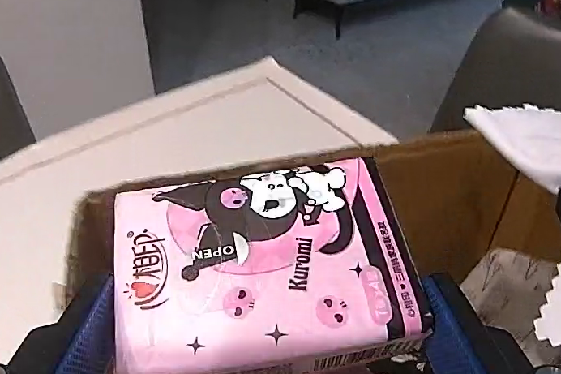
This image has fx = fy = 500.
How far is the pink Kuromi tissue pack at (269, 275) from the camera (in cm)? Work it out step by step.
True size ≈ 6.8 cm
Endpoints: (116, 298), (409, 254)
Size in the image = sqrt((409 - 116)^2 + (298 - 254)^2) = 296 px
Depth = focal length * true size / size in the image = 500 * 6.8 / 296 = 11.5 cm
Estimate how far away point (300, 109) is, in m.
0.539
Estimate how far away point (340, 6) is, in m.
2.294
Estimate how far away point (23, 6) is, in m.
1.135
